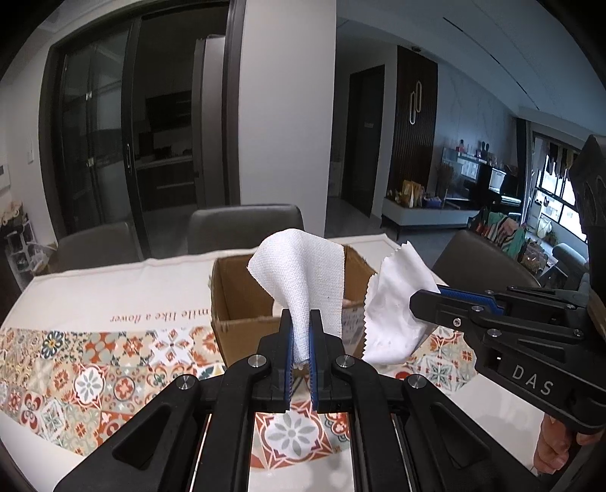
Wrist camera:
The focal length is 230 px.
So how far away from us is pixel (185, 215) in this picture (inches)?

109.0 in

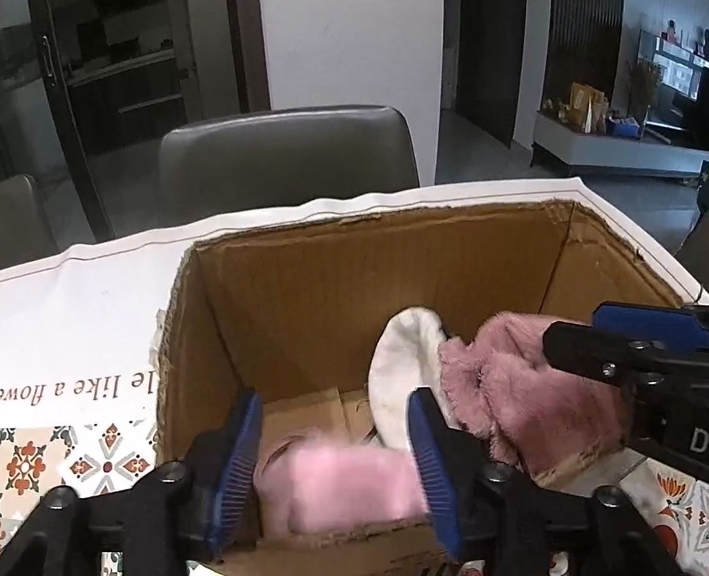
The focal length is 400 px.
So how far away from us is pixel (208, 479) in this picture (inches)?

3.0 in

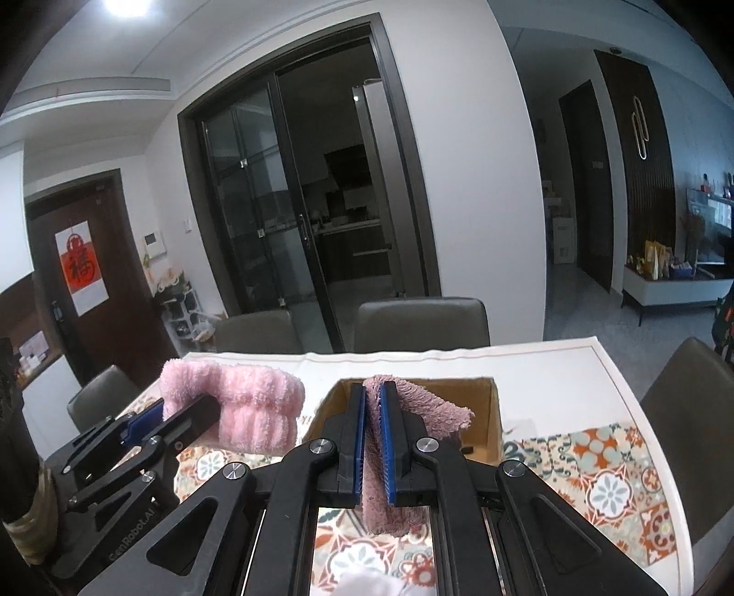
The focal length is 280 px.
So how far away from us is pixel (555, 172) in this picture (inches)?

104.1 in

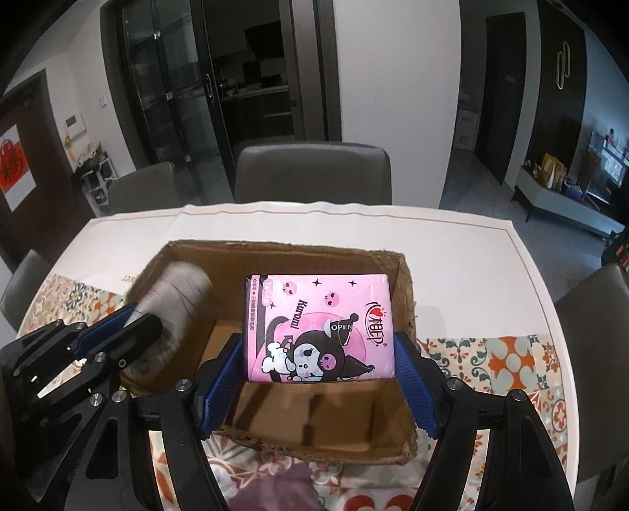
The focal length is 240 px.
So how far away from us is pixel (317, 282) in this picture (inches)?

4.4 in

